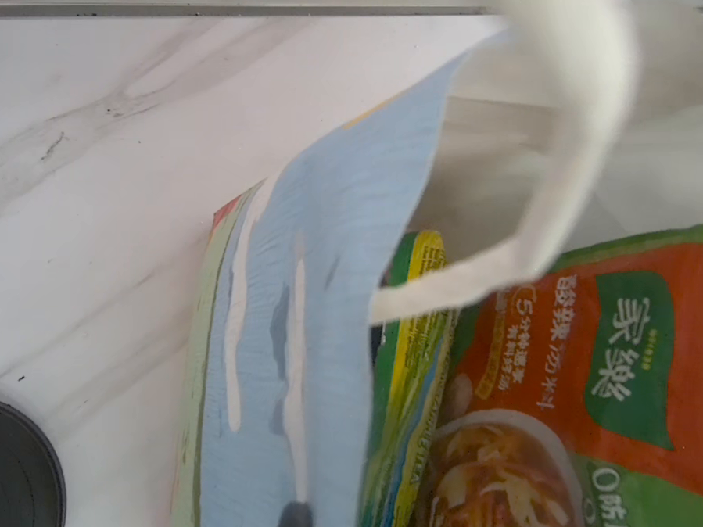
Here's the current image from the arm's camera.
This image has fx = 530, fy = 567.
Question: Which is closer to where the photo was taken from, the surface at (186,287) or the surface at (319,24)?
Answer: The surface at (186,287)

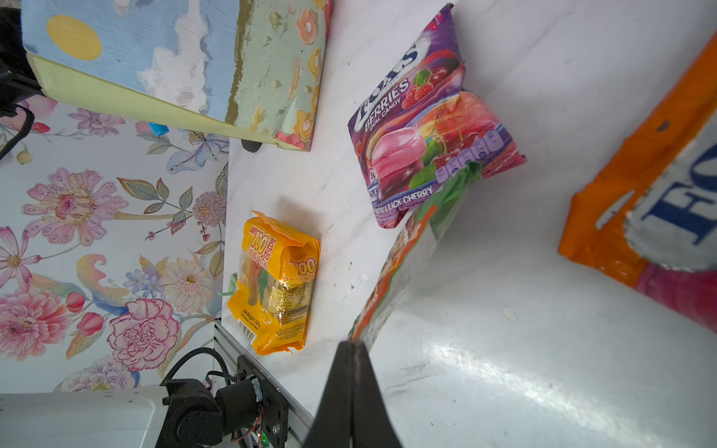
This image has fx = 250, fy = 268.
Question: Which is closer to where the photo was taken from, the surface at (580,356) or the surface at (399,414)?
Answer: The surface at (580,356)

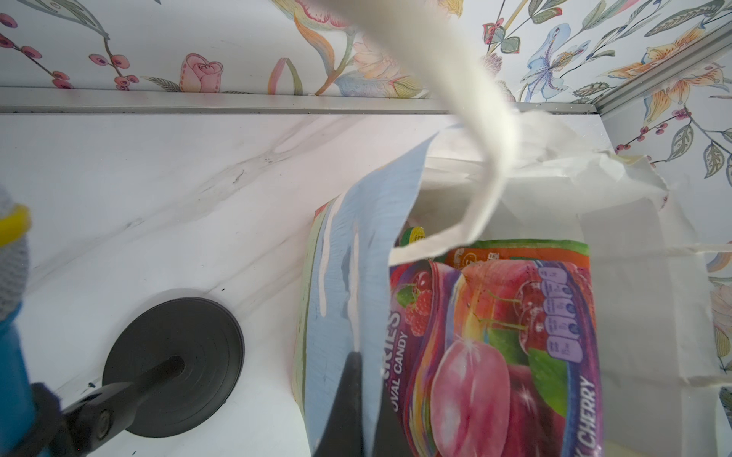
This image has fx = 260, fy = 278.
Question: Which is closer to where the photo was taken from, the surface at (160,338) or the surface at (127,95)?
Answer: The surface at (160,338)

